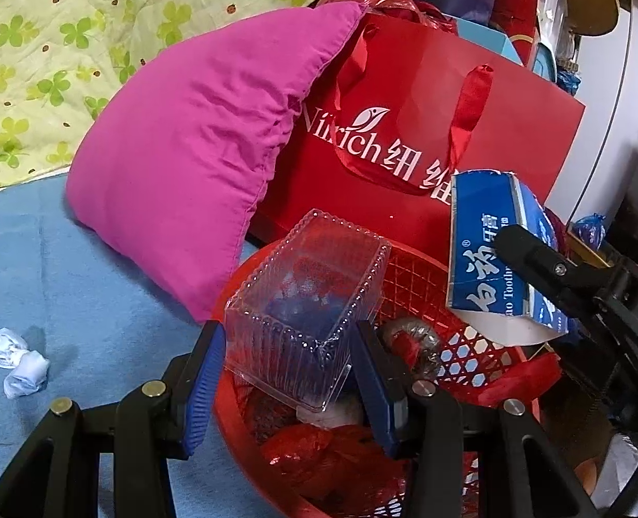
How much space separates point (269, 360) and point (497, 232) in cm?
11.8

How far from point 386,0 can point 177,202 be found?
0.37m

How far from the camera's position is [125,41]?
1.710ft

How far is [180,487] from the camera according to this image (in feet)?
0.59

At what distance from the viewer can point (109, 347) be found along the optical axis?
246 millimetres

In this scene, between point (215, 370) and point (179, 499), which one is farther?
point (179, 499)

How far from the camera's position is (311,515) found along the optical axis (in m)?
0.10

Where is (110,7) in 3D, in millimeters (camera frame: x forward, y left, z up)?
(481, 508, 643)

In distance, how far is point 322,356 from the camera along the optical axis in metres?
0.10

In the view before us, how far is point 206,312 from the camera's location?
29.8 cm

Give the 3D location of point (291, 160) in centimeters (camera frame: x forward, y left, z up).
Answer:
(37.1, 3.3, 11.8)

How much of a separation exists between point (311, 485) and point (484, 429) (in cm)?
16.2

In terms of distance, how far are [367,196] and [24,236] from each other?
1.522 feet

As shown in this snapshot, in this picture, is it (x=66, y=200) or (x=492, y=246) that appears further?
(x=66, y=200)

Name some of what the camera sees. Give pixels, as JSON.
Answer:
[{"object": "crumpled white wrapper", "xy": [18, 363]}, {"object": "clear plastic box", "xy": [311, 306]}]

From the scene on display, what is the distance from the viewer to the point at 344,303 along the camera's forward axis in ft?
0.38

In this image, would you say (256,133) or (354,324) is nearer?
(354,324)

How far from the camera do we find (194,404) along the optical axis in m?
0.07
